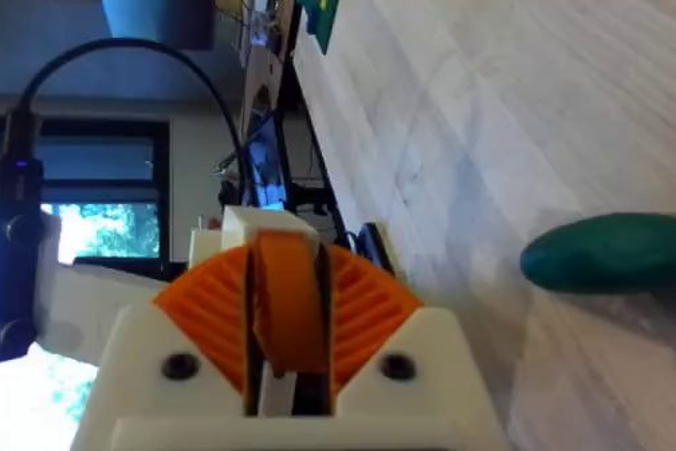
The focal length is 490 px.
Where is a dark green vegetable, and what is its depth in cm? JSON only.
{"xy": [620, 253], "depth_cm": 19.3}
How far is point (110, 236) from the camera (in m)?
3.493
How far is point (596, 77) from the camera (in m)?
0.236
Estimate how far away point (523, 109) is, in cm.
28.7
